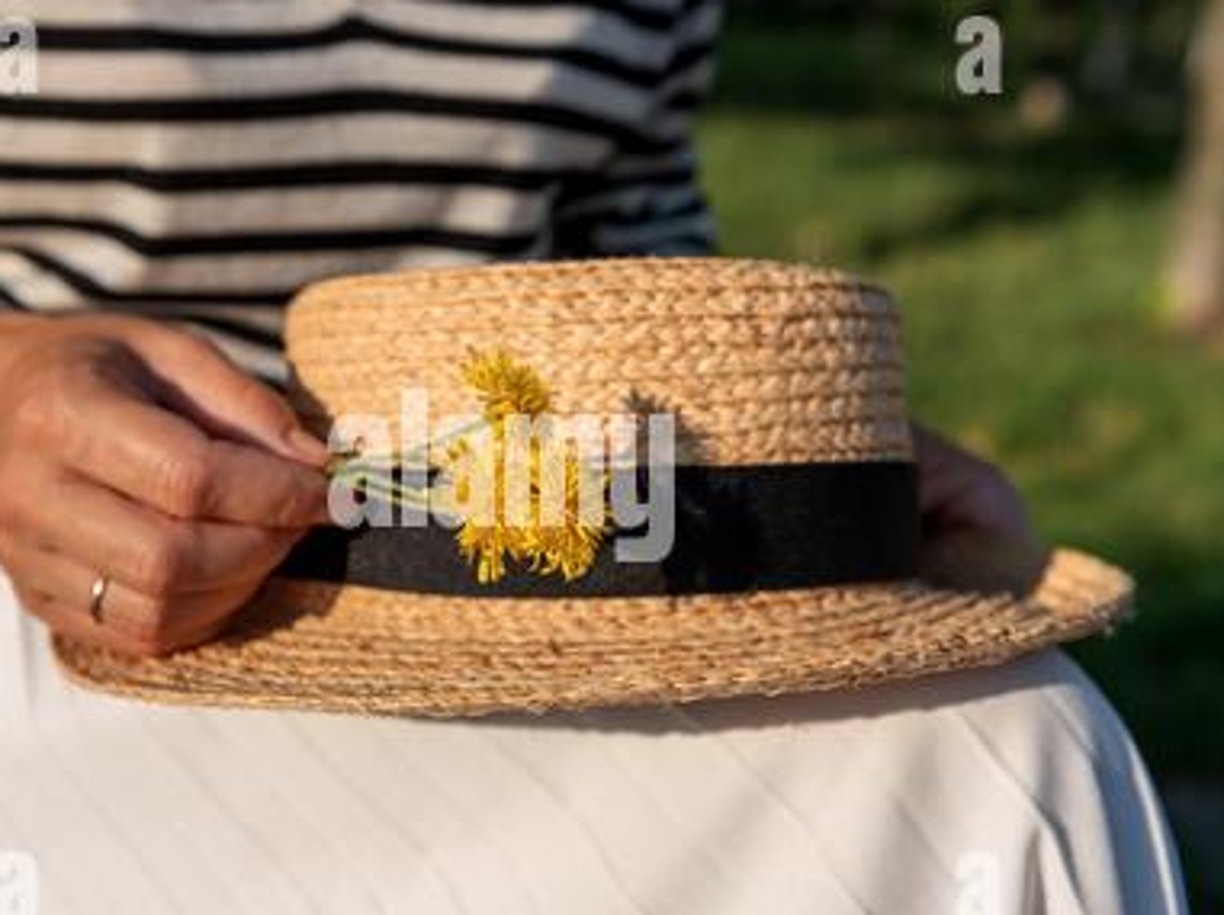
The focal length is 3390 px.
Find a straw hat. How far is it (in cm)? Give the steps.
Pixel: (740, 492)
Endpoints: (56, 646), (1116, 569)
Span in pixels = √((1116 - 56)² + (646 - 569)²) = 1063 px
Physical span ≈ 29.0 cm
Distance from the camera = focal length · physical span / span in pixels = 3390 · 29.0 / 1063 = 92.5 cm
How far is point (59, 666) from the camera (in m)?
0.933
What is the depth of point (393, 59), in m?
1.034
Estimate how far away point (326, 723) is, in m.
0.907
